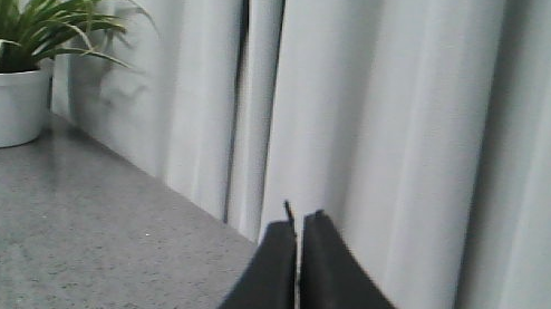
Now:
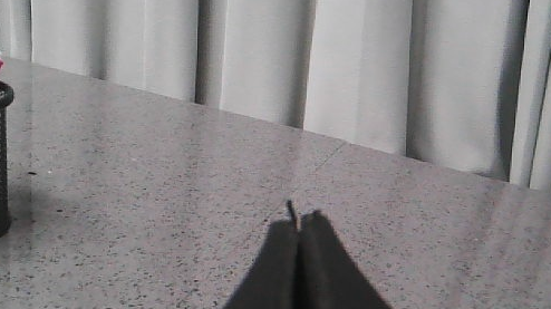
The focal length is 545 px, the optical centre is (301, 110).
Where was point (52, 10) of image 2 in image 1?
[286, 198]
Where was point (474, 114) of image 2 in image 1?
out of view
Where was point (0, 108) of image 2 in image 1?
out of view
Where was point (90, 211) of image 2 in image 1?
out of view
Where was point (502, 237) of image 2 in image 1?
out of view
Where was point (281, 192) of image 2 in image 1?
out of view
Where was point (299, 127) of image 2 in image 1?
out of view
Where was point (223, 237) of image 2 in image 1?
out of view
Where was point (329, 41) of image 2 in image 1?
out of view
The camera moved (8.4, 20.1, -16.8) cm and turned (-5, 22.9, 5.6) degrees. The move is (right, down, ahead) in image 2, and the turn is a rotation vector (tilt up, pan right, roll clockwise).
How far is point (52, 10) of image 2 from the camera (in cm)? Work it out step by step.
Same point in image 1: (286, 198)
Lens distortion: small
Without the rotation = (286, 198) rotated by (5, -22.9, -5.6) degrees = (62, 168)
Shift in y = 168 - 10 = 158 px
Pixels from centre = 168 - 110 = 58 px
Depth = (focal length × move down - pixels from centre × move ahead) / shift = (545 × 20.1 - 58 × (-16.8)) / 158 = (10954.5 - (-974.4)) / 158 = 11928.9 / 158 = 75.5 cm
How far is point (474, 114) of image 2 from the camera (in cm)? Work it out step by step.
Same point in image 1: out of view, so can't triangulate
Estimated depth ≈ 61.8 cm
